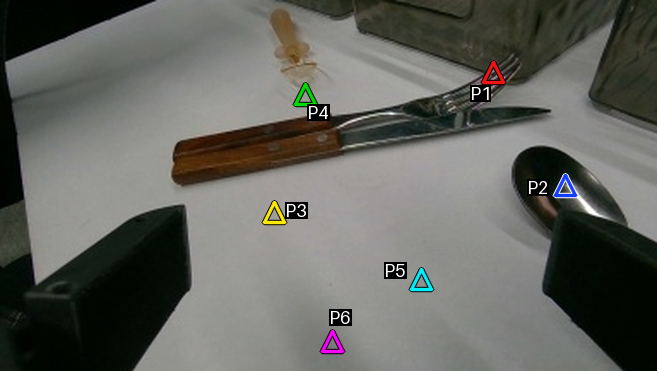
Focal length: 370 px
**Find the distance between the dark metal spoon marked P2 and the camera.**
14.1 cm

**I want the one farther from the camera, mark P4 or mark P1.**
mark P4

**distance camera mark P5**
14.4 cm

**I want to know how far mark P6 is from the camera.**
13.5 cm

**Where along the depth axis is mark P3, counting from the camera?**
18.5 cm

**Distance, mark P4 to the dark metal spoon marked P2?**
16.6 cm

